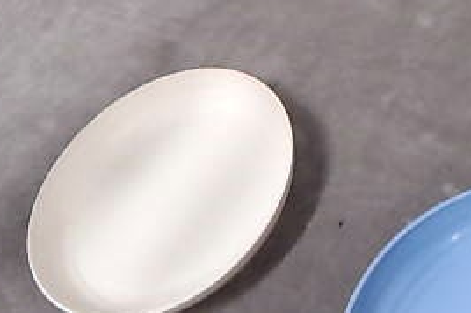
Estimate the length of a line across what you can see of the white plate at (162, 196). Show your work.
Real size ≈ 19.4 cm
Edges: (56, 303), (270, 89)
Apparent size = √((270 − 56)² + (303 − 89)²) = 303 px
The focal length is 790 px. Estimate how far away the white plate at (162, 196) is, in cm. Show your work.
Distance = focal length × real size ÷ apparent size = 790 × 19.4 ÷ 303 = 50.6 cm
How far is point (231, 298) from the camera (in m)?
0.47
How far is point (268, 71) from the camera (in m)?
0.59
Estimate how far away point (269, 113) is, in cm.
52.8
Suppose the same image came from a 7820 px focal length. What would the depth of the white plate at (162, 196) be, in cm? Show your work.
Distance = focal length × real size ÷ apparent size = 7820 × 19.4 ÷ 303 = 500.7 cm
